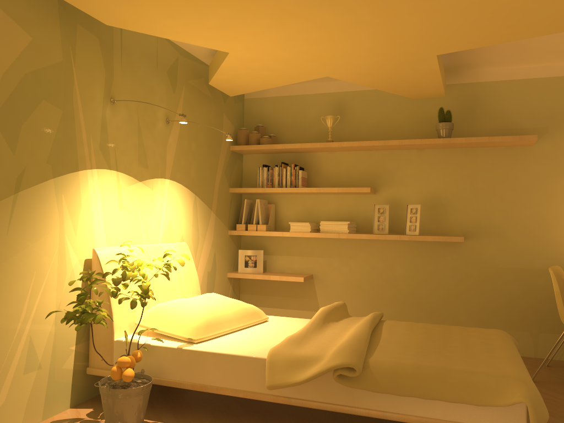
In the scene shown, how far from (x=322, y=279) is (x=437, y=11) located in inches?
107

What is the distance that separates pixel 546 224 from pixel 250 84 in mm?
2656

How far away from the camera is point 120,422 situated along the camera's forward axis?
2.35m

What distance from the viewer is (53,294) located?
2603 millimetres

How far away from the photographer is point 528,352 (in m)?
4.00

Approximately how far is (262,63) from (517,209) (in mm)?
2422

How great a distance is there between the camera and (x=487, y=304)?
13.5ft

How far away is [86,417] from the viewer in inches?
103

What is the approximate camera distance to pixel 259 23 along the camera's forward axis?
2693 millimetres

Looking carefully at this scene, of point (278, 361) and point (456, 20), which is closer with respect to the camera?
point (278, 361)

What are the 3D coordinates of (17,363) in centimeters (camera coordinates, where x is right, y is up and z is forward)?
(-130, -74, 239)

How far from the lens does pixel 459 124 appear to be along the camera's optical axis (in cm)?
423

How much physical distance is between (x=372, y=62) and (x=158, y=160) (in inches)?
64.6

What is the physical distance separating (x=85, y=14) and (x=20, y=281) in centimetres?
154

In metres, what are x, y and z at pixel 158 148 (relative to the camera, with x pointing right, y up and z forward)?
(-0.88, 0.45, 3.51)

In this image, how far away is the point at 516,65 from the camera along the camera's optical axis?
159 inches

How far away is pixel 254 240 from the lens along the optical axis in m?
4.84

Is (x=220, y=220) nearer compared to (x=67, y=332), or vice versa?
(x=67, y=332)

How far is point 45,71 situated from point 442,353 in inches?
97.7

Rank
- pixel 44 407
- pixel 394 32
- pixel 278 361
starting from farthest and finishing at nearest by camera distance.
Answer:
pixel 394 32 > pixel 44 407 > pixel 278 361

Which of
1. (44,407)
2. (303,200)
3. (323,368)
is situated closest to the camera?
(323,368)

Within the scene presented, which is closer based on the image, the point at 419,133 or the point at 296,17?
the point at 296,17

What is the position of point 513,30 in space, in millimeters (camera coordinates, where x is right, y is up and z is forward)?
(1282, 1004, 2703)
